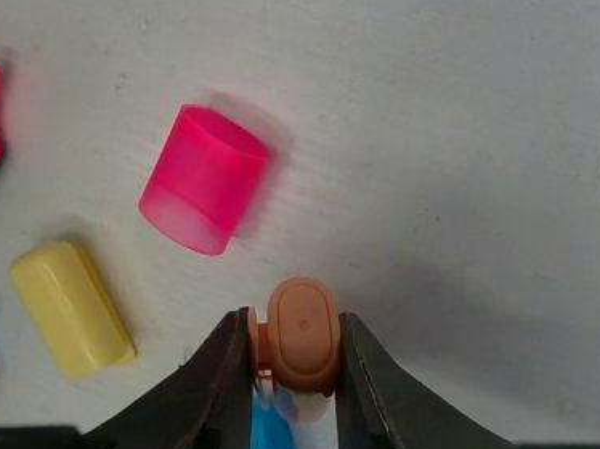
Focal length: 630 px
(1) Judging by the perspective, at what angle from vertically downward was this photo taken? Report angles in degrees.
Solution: 28 deg
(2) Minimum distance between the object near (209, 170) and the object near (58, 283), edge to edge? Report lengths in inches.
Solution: 1.3in
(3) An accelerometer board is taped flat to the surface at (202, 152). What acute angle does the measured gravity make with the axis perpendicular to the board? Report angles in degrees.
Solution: 4 deg
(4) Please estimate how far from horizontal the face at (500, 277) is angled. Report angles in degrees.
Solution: 0 deg
